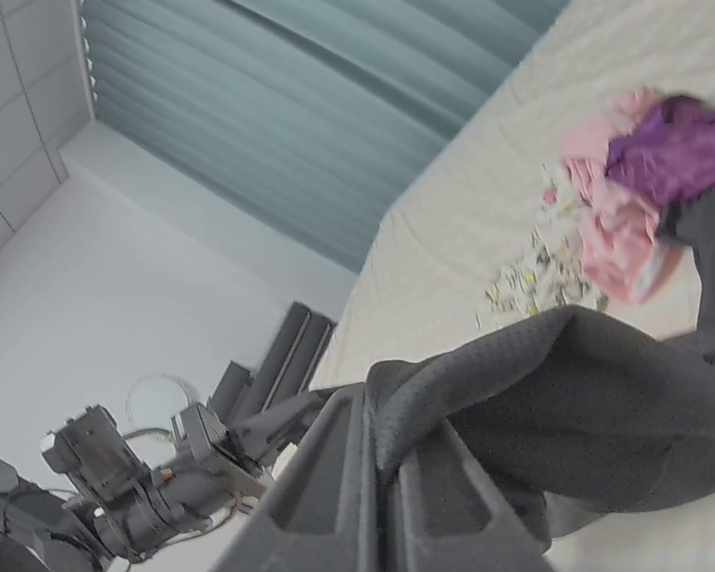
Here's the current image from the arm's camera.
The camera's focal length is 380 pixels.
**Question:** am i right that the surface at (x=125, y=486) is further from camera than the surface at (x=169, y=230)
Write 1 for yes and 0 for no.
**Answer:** 0

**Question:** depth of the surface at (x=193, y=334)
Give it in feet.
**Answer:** about 9.7 ft

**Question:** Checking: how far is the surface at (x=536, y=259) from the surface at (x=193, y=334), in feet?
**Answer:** about 9.7 ft

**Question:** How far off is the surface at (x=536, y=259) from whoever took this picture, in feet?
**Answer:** about 1.4 ft

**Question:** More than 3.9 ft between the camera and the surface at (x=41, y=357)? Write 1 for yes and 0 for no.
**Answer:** 1

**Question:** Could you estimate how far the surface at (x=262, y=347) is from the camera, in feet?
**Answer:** about 10.2 ft

